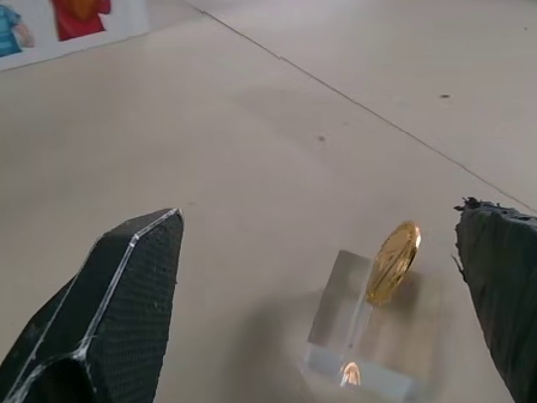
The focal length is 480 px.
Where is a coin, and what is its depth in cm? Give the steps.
Pixel: (394, 260)
Endpoints: (371, 304), (412, 222)
Size in the image = sqrt((412 - 371)^2 + (304 - 222)^2) = 92 px
Real size ≈ 2.6 cm
Distance = focal length * real size / size in the image = 480 * 2.6 / 92 = 13.6 cm
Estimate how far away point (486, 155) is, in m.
0.188
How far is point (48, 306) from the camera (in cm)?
6.5
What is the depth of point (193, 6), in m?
0.266
